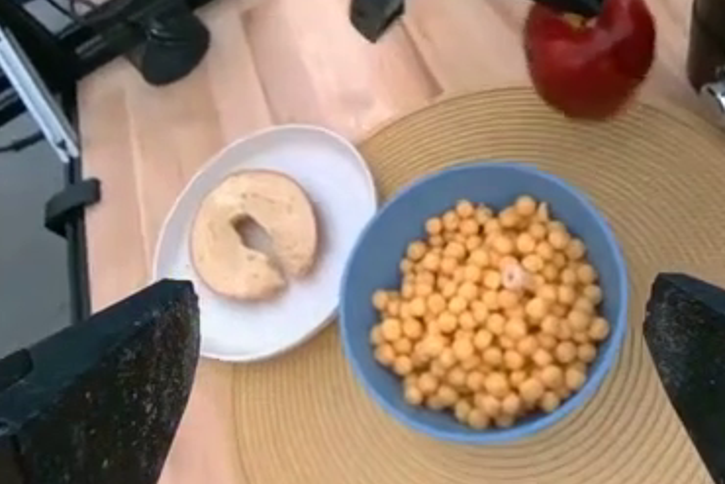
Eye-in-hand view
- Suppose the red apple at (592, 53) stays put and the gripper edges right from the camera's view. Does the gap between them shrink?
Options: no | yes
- yes
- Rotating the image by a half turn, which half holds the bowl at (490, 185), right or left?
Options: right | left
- left
